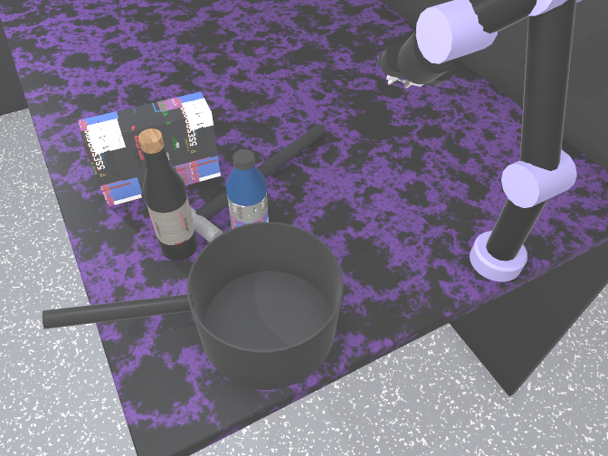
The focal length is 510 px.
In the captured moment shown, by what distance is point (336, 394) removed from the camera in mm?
1511

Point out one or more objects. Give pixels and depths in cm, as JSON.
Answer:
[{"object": "pot", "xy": [249, 304], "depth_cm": 76.2}, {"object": "bottle", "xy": [166, 200], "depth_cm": 71.0}, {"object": "box", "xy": [125, 152], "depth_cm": 81.9}]

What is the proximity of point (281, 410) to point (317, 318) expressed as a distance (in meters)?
0.830

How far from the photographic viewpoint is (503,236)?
752mm

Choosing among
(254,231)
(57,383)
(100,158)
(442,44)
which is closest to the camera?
(442,44)

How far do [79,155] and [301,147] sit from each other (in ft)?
1.403

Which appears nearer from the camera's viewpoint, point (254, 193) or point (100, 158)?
point (254, 193)

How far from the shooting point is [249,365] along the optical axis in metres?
0.624

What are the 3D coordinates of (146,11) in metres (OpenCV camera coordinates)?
(-0.415, -0.569, 1.333)

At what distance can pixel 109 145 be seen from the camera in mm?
797

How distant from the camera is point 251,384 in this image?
26.52 inches

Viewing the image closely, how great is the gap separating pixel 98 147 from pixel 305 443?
101.0 cm

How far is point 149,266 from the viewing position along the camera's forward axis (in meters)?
0.807

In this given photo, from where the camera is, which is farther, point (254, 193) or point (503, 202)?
point (503, 202)

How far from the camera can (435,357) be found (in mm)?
1593

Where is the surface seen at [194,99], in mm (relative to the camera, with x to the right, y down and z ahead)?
(-184, -213, 849)

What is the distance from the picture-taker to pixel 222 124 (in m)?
1.038

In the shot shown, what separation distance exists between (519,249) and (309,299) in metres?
0.323
